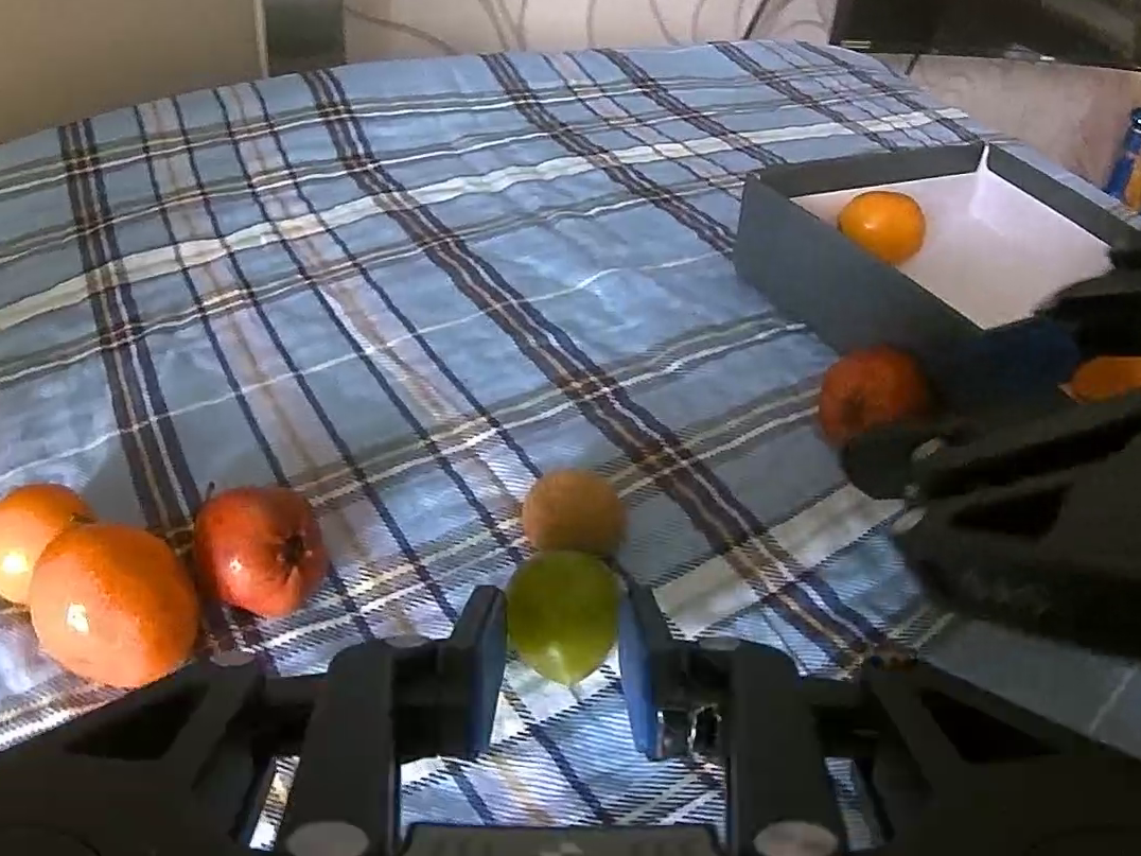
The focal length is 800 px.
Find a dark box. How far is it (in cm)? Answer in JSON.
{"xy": [841, 265], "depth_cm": 24.6}
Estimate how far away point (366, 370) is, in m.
0.242
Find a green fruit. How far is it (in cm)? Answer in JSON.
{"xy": [562, 629], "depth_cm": 15.4}
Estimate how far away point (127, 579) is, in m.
0.143
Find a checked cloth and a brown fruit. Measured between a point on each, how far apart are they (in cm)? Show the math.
Checked cloth: pixel (354, 265), depth ≈ 28.6 cm
Brown fruit: pixel (571, 511), depth ≈ 18.7 cm
Difference in the image plane ≈ 11.3 cm
Depth difference = 28.6 − 18.7 = 9.9 cm
Distance = √(difference in the image plane² + depth difference²) = √(11.3² + 9.9²) = 15.0 cm
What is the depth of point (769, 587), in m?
0.192
